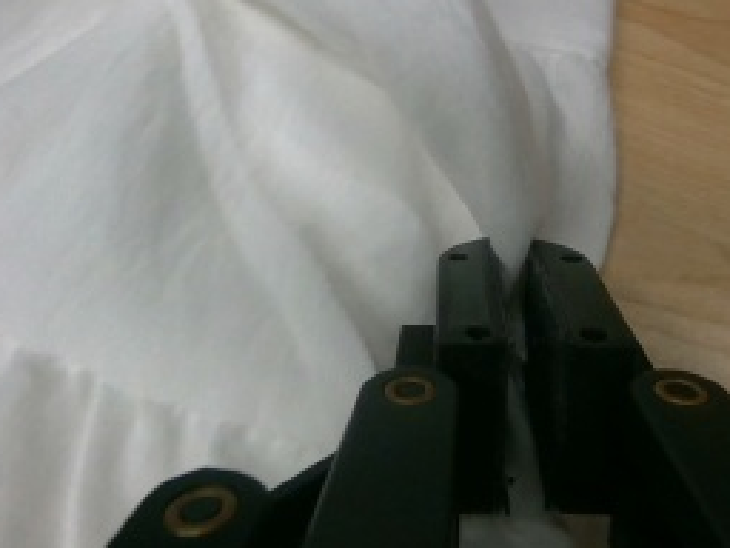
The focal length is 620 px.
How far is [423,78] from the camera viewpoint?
11.7 cm

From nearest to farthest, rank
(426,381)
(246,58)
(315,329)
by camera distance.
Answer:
(426,381), (315,329), (246,58)

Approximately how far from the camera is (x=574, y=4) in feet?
0.42

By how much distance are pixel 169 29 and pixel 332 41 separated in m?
0.04

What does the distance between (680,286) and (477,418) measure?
0.06 metres

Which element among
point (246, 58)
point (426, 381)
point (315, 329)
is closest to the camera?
point (426, 381)

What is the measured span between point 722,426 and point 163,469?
7.8cm

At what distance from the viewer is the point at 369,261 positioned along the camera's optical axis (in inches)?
4.03

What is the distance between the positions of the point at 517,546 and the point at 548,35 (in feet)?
0.32

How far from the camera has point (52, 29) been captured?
17.1cm

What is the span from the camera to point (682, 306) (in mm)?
110

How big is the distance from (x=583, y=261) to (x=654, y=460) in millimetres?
36

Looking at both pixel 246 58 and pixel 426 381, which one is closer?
pixel 426 381

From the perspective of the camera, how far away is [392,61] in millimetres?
123

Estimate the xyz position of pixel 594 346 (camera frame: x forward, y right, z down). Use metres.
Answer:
(0.068, 0.026, 0.008)

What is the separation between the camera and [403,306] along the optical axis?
0.323 feet

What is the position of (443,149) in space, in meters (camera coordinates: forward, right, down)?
(0.109, 0.014, -0.022)

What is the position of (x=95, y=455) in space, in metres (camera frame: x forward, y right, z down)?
(0.101, -0.041, 0.028)

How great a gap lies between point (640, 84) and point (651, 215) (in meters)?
0.03

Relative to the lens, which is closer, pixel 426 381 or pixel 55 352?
pixel 426 381

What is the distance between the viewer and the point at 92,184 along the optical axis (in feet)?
0.43

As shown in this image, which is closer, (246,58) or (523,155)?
(523,155)

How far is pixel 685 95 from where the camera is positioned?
0.416ft
